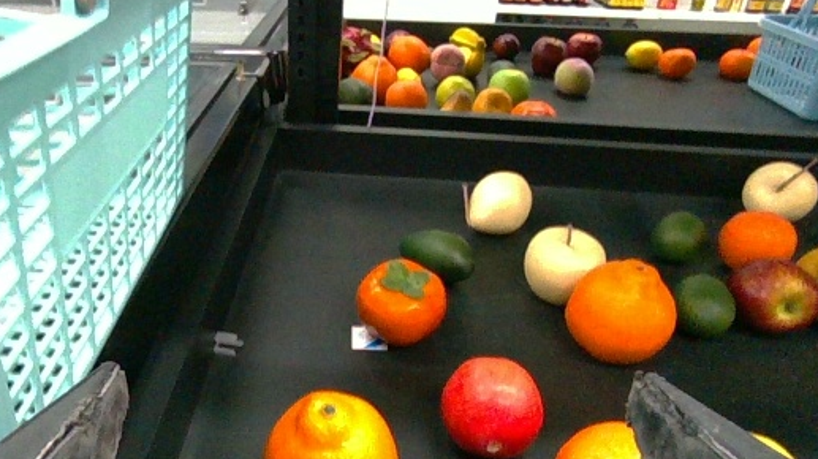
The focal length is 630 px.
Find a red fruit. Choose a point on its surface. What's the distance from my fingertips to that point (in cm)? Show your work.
Where the fingertips would meet: at (375, 390), depth ≈ 10.2 cm
Red fruit: at (494, 407), depth ≈ 49.0 cm
Forward = object depth - fingertip depth = 49.0 - 10.2 = 38.8 cm
Right of the fingertips ≈ 12.7 cm
Down from the fingertips ≈ 9.6 cm
Total distance = √(forward² + right² + down²) = √(38.8² + 12.7² + 9.6²) = 41.9 cm
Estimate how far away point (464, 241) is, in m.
0.734
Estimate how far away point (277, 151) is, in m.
0.897
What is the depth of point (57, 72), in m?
0.261
